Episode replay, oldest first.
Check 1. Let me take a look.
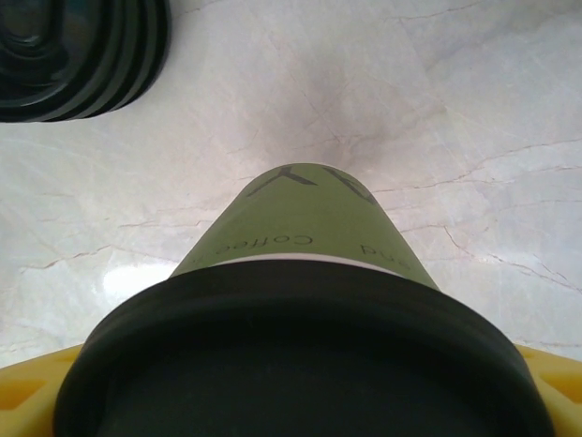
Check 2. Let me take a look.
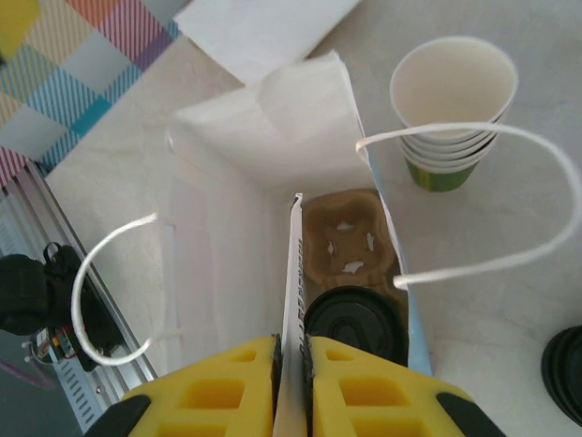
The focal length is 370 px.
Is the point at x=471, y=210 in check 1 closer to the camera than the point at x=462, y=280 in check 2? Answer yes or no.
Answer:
Yes
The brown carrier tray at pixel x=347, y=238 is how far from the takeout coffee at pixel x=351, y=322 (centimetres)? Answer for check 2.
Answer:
15.6 cm
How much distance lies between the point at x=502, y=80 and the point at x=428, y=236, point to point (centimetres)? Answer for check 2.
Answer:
19.2 cm
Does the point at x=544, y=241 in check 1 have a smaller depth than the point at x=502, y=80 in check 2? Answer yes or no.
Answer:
Yes
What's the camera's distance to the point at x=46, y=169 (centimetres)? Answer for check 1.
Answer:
21.3 cm
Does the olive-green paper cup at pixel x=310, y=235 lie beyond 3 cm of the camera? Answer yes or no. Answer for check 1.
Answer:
Yes
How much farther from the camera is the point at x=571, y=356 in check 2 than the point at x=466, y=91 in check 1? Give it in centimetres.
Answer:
12.8 cm
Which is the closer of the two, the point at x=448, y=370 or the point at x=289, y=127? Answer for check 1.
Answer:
The point at x=448, y=370
